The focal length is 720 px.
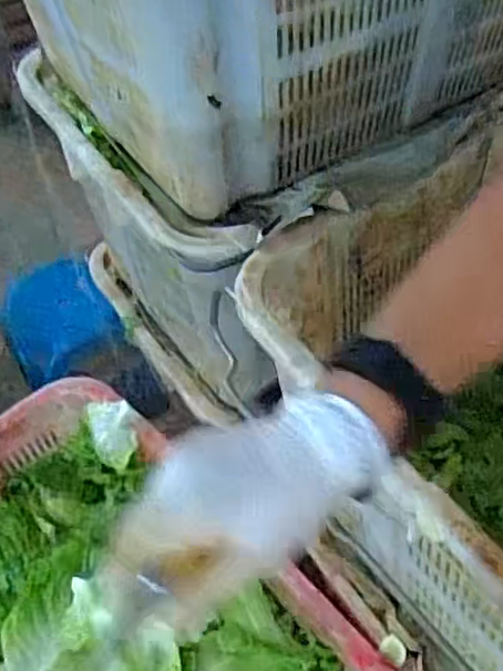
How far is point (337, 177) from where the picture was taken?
2.520ft

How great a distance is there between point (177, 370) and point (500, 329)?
67.8 cm

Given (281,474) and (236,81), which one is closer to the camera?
(281,474)

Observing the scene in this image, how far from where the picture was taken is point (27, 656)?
83.6 cm

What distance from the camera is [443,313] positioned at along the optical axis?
38.5cm

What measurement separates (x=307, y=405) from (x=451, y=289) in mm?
102

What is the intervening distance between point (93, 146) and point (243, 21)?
0.280 meters

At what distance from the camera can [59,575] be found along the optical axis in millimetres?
877

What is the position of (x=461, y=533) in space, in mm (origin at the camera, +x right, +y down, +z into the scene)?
(147, 137, 488)

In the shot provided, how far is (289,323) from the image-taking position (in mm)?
748

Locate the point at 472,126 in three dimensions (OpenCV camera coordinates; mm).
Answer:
(240, -225, 758)

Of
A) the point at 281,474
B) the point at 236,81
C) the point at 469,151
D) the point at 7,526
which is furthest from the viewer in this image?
the point at 7,526

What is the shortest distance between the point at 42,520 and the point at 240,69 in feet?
2.058

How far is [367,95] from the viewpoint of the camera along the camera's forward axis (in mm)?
743

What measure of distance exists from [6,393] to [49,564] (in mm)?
940

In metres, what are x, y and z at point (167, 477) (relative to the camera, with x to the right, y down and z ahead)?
(-0.037, 0.065, 0.337)

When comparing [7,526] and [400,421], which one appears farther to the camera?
[7,526]

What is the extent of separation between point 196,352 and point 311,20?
446 mm

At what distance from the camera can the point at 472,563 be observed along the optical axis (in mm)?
478

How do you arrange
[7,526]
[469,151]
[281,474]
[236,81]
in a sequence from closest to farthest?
[281,474] < [236,81] < [469,151] < [7,526]

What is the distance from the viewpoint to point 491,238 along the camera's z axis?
378mm

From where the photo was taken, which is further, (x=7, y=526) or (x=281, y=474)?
(x=7, y=526)

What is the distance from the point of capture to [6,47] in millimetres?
2052
